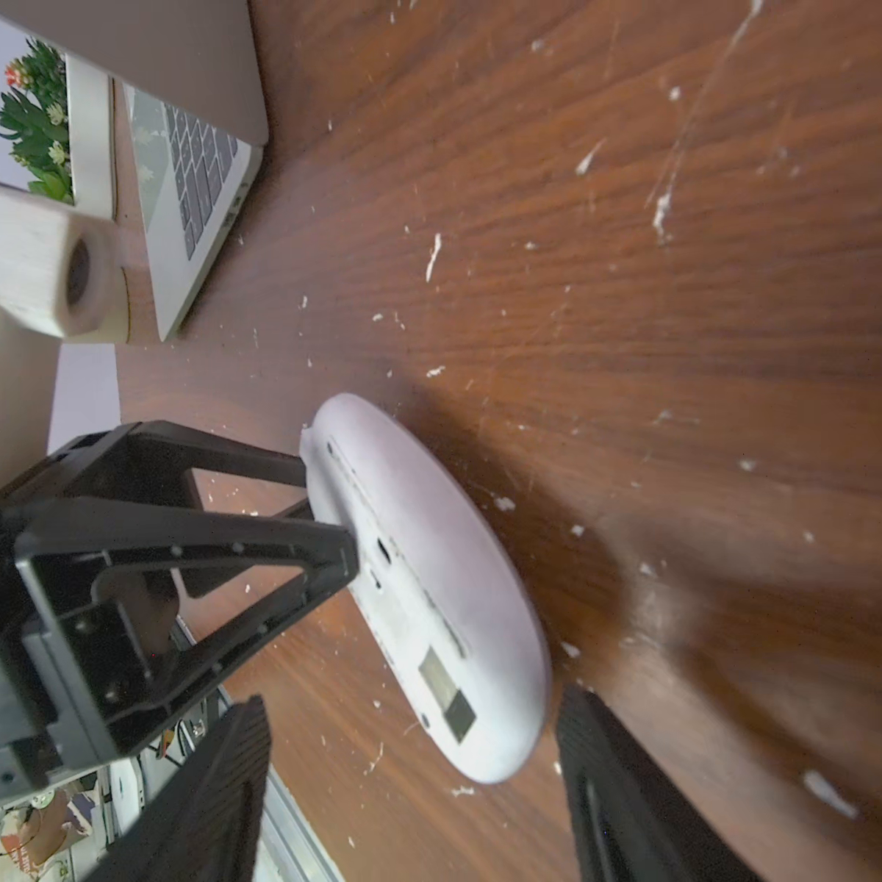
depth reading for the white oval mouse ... 11.8 cm
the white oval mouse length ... 10.4 cm
